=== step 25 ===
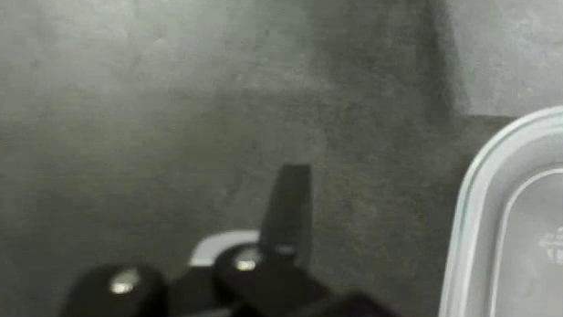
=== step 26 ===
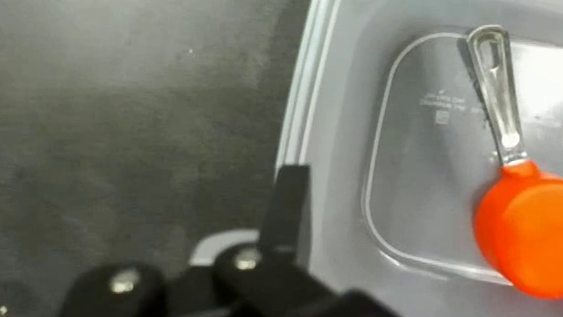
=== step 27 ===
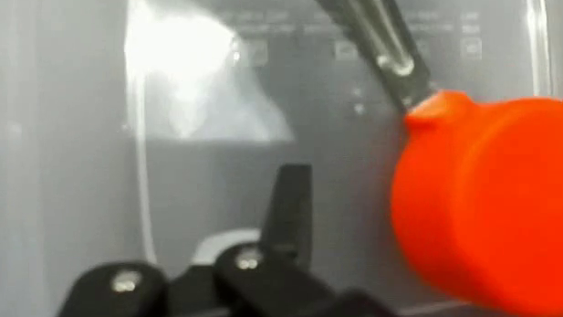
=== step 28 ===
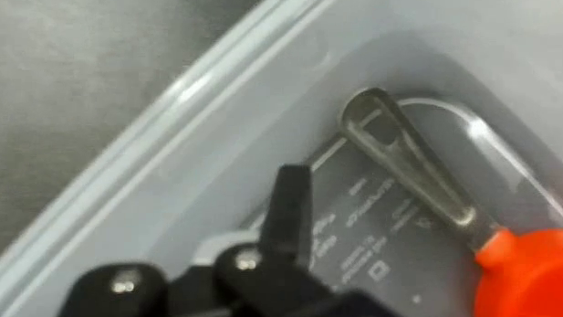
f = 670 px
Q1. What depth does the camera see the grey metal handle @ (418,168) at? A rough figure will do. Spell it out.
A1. Eight inches.

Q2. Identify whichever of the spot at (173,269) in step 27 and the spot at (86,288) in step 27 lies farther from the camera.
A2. The spot at (173,269) in step 27.

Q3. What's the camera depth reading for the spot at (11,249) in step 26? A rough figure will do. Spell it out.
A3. Fourteen inches.

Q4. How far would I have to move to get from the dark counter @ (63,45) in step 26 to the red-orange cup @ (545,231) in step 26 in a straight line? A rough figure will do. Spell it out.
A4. Nine inches.

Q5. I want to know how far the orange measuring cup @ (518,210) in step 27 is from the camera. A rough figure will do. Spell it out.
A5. Six inches.

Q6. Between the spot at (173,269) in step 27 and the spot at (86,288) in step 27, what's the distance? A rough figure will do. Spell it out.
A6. Four inches.

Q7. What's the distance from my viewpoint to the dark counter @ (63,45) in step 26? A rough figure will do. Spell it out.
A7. Thirteen inches.

